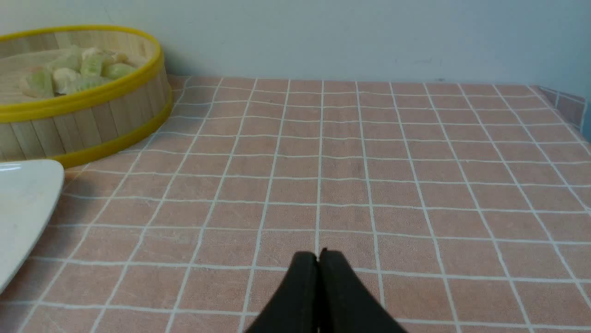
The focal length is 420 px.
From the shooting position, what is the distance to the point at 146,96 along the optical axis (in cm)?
47.6

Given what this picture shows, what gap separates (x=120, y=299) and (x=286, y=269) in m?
0.119

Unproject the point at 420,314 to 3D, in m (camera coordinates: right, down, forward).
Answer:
(0.079, 0.096, 0.288)

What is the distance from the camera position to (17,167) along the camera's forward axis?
0.394 metres

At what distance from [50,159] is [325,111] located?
31.1 cm

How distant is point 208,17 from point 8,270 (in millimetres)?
406

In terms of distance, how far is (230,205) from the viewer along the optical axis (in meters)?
0.384

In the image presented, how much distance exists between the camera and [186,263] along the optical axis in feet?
1.070

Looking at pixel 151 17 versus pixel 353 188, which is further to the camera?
pixel 151 17

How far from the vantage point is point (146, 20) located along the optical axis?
1.923ft

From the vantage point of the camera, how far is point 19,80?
1.763 feet

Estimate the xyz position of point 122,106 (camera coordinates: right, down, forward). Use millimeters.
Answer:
(-193, -72, 446)

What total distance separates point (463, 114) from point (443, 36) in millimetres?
118

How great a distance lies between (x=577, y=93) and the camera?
600 millimetres

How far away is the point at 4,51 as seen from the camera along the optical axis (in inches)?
22.15

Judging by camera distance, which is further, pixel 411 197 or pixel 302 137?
pixel 302 137

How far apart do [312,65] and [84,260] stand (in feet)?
1.316

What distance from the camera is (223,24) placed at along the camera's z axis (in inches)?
22.88

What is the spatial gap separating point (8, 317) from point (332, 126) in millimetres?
361

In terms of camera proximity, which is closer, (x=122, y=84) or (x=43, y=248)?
(x=43, y=248)

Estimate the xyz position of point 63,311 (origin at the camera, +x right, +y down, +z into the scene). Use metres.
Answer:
(-0.167, 0.095, 0.291)

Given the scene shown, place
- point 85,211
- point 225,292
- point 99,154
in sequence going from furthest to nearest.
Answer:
point 99,154 > point 85,211 > point 225,292

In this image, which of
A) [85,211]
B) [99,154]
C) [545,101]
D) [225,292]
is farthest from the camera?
[545,101]
